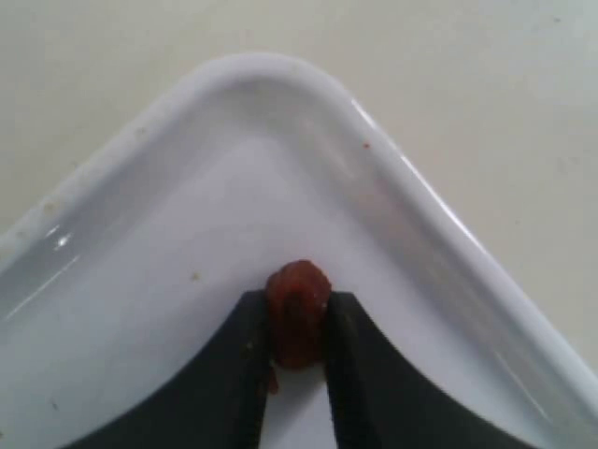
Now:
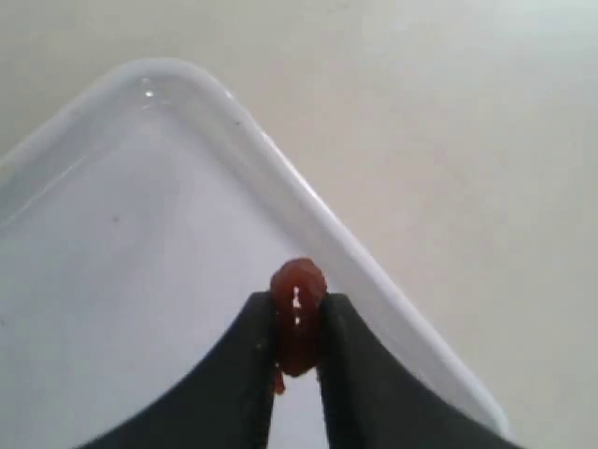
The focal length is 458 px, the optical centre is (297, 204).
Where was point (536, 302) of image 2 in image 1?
out of view
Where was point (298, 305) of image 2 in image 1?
moved
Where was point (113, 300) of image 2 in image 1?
hidden
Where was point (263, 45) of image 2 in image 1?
[417, 66]
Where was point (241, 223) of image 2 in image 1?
hidden
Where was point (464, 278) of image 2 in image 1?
out of view
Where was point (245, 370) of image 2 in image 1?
on the gripper
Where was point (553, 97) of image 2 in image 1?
out of view
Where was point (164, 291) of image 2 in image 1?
hidden
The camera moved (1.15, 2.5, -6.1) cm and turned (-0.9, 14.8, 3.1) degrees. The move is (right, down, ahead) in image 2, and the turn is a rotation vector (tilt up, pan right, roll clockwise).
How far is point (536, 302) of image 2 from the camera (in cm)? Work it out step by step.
In image 1: out of view, so can't triangulate
Estimated depth ~ 23.4 cm
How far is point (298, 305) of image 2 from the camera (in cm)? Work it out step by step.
In image 1: it moved, so can't triangulate
Estimated depth ~ 10.8 cm
